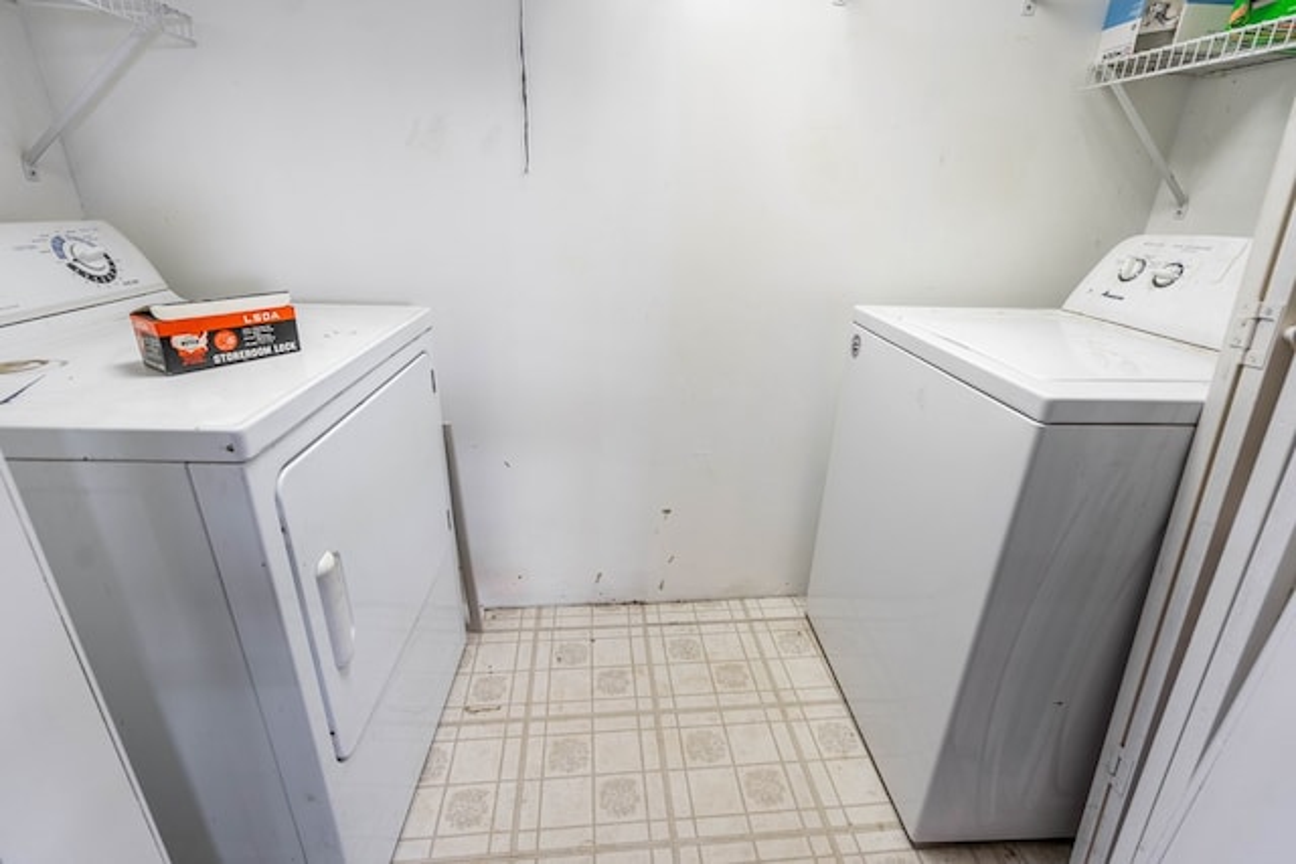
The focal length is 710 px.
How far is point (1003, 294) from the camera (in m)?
1.963
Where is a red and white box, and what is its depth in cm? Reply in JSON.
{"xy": [215, 332], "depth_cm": 121.0}
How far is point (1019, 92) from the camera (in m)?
1.767
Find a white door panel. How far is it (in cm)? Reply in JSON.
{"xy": [367, 539], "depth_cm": 132.7}
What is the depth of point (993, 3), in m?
1.694
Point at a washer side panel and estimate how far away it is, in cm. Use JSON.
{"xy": [910, 549], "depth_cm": 156.4}
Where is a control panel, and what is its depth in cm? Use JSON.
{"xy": [1167, 286], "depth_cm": 159.6}
